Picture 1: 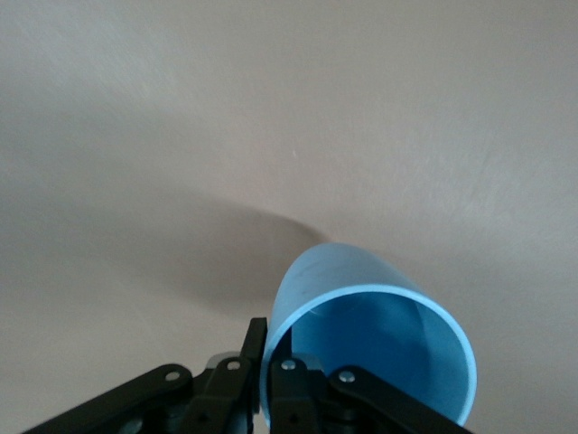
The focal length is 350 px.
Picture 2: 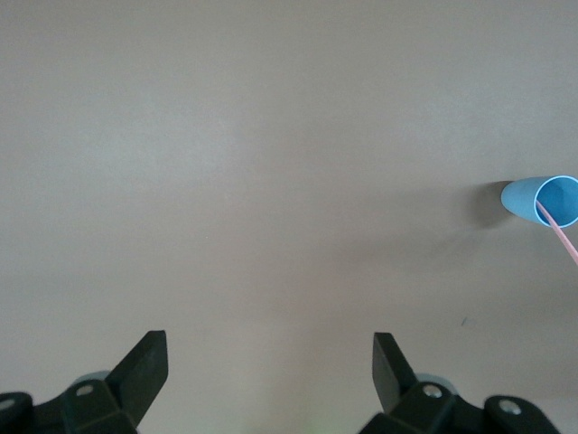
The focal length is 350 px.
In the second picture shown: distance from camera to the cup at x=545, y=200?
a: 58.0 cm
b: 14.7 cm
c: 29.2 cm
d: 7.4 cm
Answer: a
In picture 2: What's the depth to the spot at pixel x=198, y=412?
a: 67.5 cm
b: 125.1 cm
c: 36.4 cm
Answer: a
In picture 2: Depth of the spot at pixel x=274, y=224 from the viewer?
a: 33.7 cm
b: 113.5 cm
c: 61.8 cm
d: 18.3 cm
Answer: c
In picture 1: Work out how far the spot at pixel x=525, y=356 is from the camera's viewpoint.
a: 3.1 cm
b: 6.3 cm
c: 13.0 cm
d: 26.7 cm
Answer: d
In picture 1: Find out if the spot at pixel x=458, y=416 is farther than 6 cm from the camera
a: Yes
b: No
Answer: a
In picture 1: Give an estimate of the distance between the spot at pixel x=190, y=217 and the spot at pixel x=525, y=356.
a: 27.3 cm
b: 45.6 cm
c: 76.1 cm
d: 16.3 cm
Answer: a
